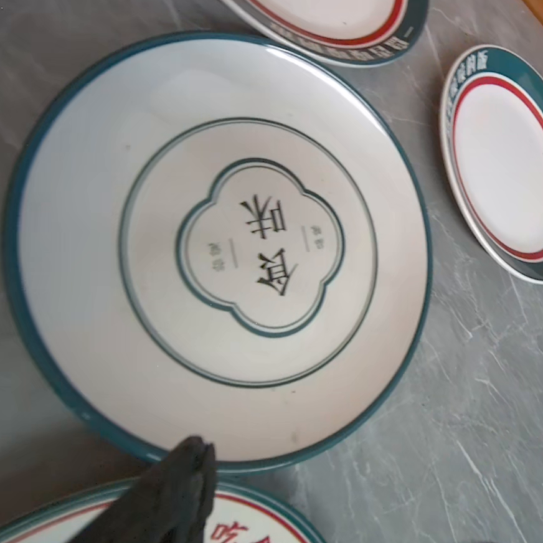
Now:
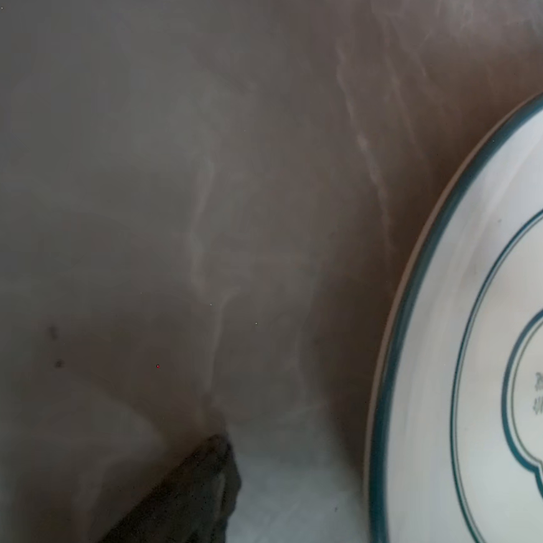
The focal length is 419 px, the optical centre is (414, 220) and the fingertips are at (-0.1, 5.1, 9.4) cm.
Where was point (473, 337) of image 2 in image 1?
[132, 227]
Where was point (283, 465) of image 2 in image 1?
out of view
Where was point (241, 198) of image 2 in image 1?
out of view
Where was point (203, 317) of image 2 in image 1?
out of view
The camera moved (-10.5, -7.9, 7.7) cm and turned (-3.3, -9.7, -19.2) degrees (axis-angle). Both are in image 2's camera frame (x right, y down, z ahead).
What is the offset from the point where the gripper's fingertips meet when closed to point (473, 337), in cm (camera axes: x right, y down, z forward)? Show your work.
Match in image 1: (132, 227)
Lens distortion: small
Corrected for the turn = (132, 227) rotated by (3.3, 9.7, 19.2) degrees = (238, 129)
Disparity in x = 238 - 473 = -235 px
Pixels from centre = 238 - 414 = -176 px
Depth = (focal length × move right - pixels from centre × move ahead) / disparity = (419 × (-10.5) - (-176) × 7.7) / (-235) = (-4399.5 - (-1355.2)) / (-235) = -3044.3 / (-235) = 13.0 cm
Right of the camera ≈ 1.8 cm
Down from the camera ≈ 3.4 cm
From the fingertips = (right, down, depth) - fingertips = (1.8, 3.4, 13.0) - (-0.1, 5.1, 9.4) = (1.9, -1.7, 3.6) cm
Between the fingers? no
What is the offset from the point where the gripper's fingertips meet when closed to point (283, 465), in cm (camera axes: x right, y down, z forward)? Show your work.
Match in image 1: out of view, so can't triangulate
Depth by eye ≈ 10.5 cm
Right of the camera ≈ -3.3 cm
Down from the camera ≈ 5.7 cm
From the fingertips = (right, down, depth) - fingertips = (-3.3, 5.7, 10.5) - (-0.1, 5.1, 9.4) = (-3.2, 0.6, 1.1) cm
Between the fingers? maybe
